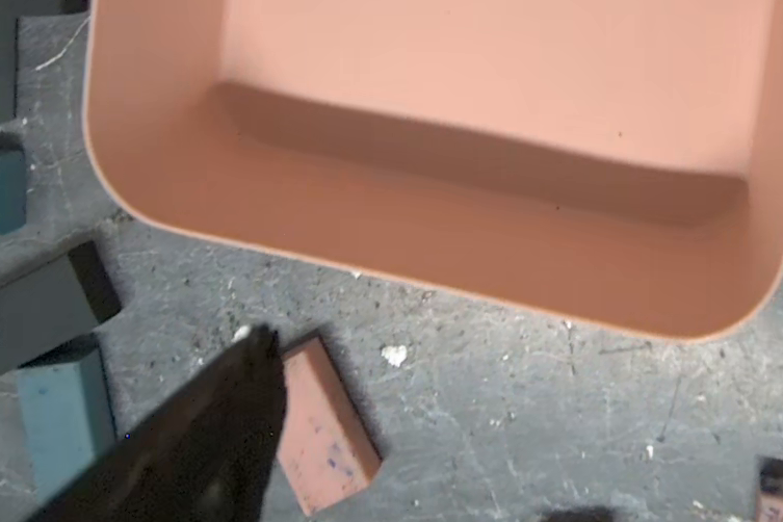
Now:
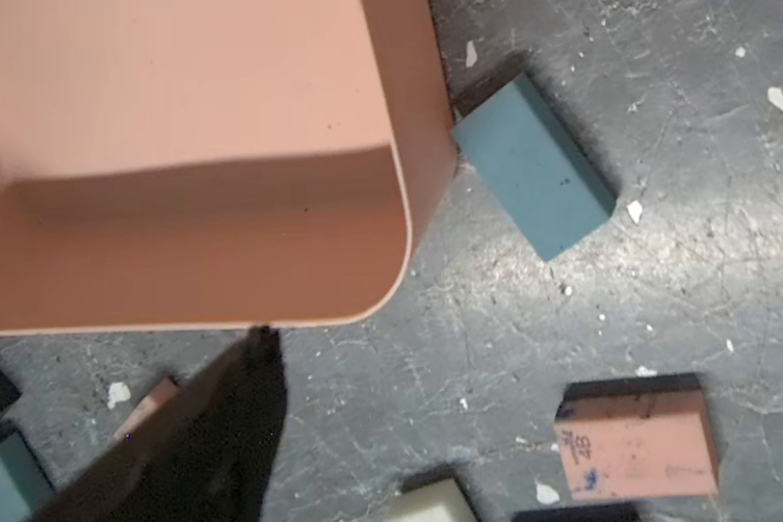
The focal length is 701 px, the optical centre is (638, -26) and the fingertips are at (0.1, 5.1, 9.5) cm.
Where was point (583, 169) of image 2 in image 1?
out of view
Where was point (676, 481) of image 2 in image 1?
out of view
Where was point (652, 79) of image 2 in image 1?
out of view
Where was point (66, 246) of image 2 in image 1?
[269, 165]
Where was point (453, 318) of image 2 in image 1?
[672, 360]
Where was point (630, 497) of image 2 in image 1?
out of view
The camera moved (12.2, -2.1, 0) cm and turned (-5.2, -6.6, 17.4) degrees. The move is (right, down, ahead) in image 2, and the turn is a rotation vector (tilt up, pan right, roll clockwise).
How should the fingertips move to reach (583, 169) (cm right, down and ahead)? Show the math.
In image 1: out of view, so can't triangulate
Estimated depth ≈ 19.3 cm
Right of the camera ≈ -1.5 cm
Down from the camera ≈ 5.0 cm
From the fingertips = (right, down, depth) − fingertips = (-1.5, 5.0, 19.3) − (0.1, 5.1, 9.5) = (-1.6, -0.1, 9.8) cm
Would closing now pinch that exact spot? no
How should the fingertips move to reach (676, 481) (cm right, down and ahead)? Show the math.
In image 1: out of view, so can't triangulate
Estimated depth ≈ 20.2 cm
Right of the camera ≈ 1.1 cm
Down from the camera ≈ 13.7 cm
From the fingertips = (right, down, depth) − fingertips = (1.1, 13.7, 20.2) − (0.1, 5.1, 9.5) = (1.0, 8.6, 10.7) cm
Would closing now pinch that exact spot? no
